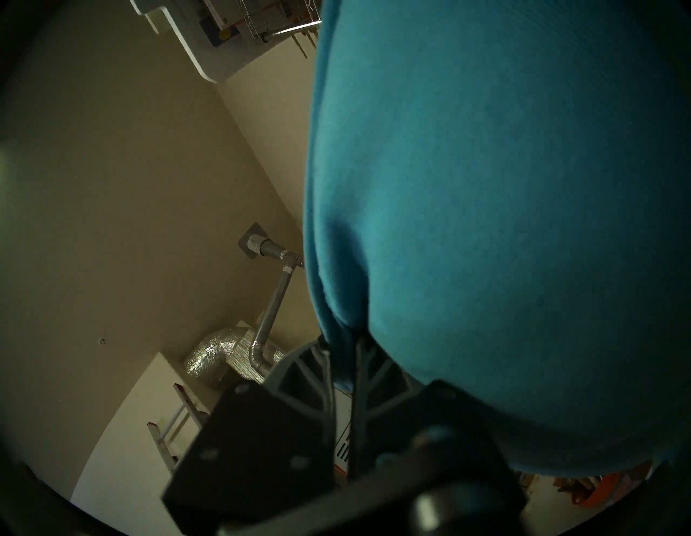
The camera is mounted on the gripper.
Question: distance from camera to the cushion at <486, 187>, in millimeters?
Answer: It's roughly 56 mm from the lens.

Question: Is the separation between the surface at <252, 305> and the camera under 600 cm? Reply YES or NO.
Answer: YES

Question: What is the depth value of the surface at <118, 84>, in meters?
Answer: Close to 1.241 m.

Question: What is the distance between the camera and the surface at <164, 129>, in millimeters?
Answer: 1580 mm.

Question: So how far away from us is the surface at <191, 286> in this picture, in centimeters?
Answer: It's about 211.5 cm away.

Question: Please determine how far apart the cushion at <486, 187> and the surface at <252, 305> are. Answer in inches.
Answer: Roughly 112.7 in.

